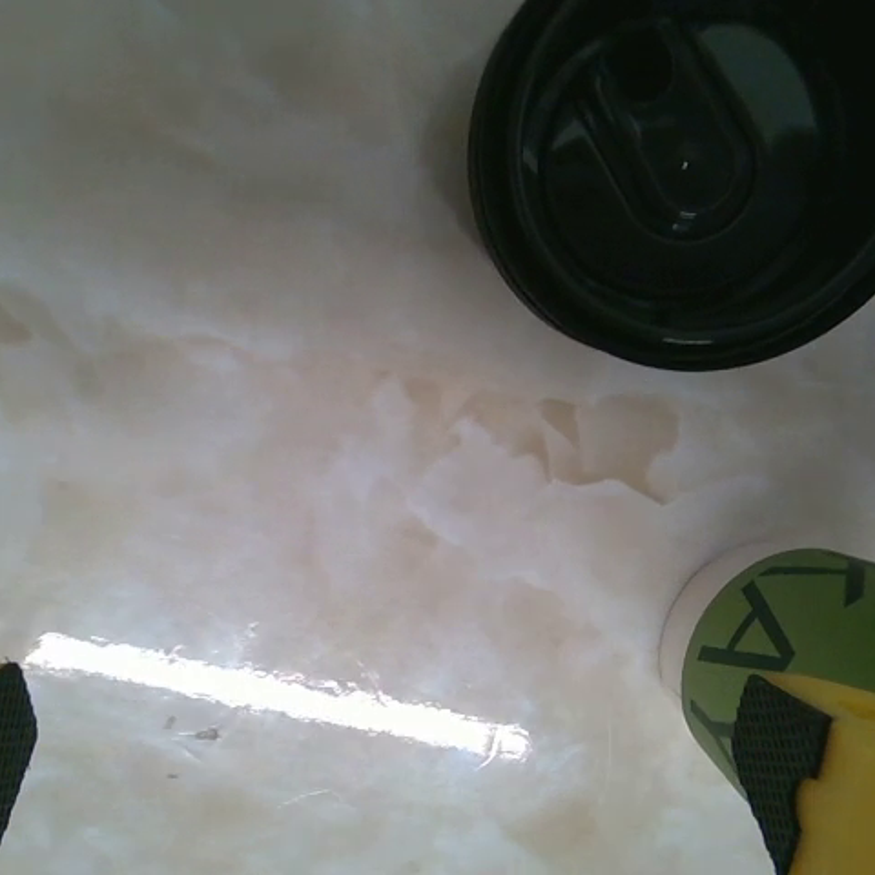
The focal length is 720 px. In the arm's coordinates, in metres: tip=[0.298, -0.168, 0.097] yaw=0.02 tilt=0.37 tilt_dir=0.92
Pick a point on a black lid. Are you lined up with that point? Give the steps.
Black lid: at (708, 174)
Spot straight below the gripper: (302, 525)
Offset right in the image ≈ 0.085 m
Offset up in the image ≈ 0.081 m
Image right, in the arm's axes = (cos(yaw), sin(yaw)) = (cos(0.02), sin(0.02)) = (1.000, 0.020)
Image up, in the arm's axes = (-sin(yaw), cos(yaw)) = (-0.020, 1.000)
Move = offset right × image right + offset up × image up = 0.085 × (1.000, 0.020) + 0.081 × (-0.020, 1.000) = (0.083, 0.083) m
Goal = tip + move = (0.298, -0.168) + (0.083, 0.083) = (0.381, -0.085) m
Length of the move = √(0.083² + 0.083²) = 0.117 m
Lined up (within 0.02 m)? 0.117 ≥ 0.02, so no
